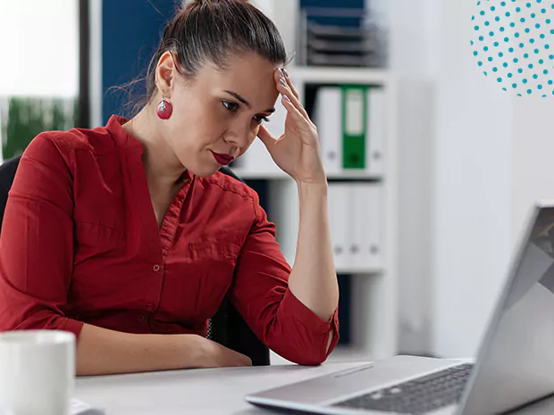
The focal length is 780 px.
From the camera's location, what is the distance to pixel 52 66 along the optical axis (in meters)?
3.19

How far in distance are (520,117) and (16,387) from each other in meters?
2.31

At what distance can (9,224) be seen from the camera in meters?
1.14

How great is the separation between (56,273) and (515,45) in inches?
78.5

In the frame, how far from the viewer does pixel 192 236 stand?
1.35m

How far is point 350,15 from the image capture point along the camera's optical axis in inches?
123

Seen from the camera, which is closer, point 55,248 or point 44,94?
point 55,248

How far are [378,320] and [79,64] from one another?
1.61 meters

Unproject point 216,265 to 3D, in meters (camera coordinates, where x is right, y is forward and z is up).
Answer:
(-0.10, 1.35, -0.10)

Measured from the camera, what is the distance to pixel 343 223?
2875 mm

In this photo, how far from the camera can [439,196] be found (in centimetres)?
314

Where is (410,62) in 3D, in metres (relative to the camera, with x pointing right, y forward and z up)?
(0.54, 3.18, 0.59)

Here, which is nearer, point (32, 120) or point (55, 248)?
point (55, 248)

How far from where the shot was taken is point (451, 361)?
43.5 inches

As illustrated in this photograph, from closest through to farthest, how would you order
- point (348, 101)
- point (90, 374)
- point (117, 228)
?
point (90, 374) < point (117, 228) < point (348, 101)

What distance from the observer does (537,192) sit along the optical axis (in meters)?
2.70

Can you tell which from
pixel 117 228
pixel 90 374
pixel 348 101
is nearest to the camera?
pixel 90 374

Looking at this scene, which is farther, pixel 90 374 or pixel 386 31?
pixel 386 31

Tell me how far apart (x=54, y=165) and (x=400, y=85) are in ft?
7.31

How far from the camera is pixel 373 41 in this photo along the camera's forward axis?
300 cm

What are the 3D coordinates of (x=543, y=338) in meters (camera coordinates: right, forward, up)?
(0.27, 0.82, -0.14)

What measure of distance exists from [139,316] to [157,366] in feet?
0.72

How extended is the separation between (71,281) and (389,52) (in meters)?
2.27
